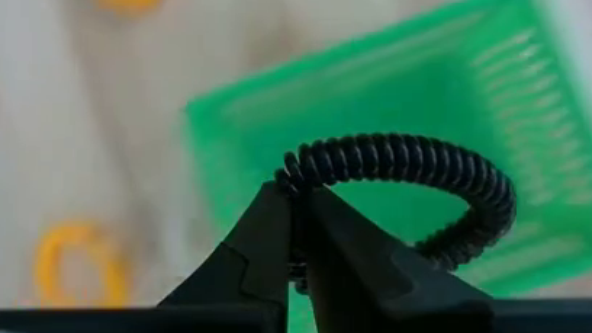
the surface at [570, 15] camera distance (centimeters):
24.5
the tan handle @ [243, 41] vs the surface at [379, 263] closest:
can't see any tan handle
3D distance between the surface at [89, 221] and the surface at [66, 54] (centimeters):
9.0
